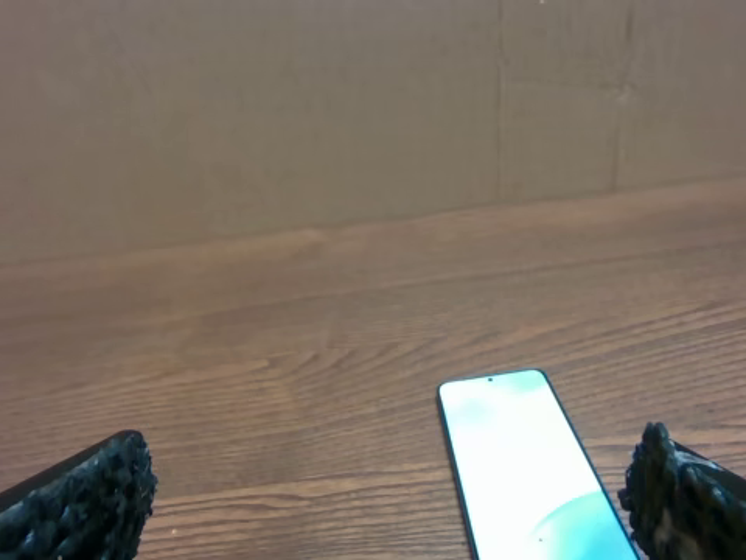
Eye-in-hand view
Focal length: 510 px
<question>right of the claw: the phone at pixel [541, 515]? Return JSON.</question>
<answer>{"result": true}</answer>
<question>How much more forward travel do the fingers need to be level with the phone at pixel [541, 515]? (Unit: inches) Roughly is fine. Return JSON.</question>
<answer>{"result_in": 4}</answer>
